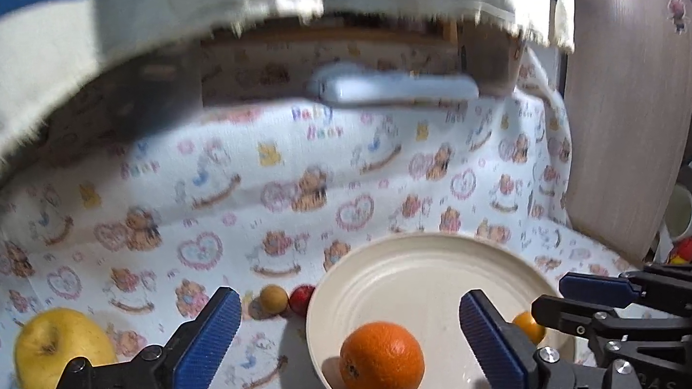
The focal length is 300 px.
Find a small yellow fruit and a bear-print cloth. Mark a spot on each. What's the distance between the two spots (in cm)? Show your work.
Small yellow fruit: at (274, 300), depth ≈ 21.7 cm
Bear-print cloth: at (255, 196), depth ≈ 20.7 cm
Difference in the image plane ≈ 7.9 cm
Depth difference = 21.7 - 20.7 = 1.0 cm
Distance = sqrt(difference in the image plane^2 + depth difference^2) = sqrt(7.9^2 + 1.0^2) = 8.0 cm
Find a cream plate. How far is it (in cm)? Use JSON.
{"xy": [410, 280], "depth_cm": 24.2}
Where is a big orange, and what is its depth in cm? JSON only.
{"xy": [383, 361], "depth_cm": 13.8}
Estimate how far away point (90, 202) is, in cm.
14.6
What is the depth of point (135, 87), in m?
0.149
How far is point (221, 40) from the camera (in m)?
0.257
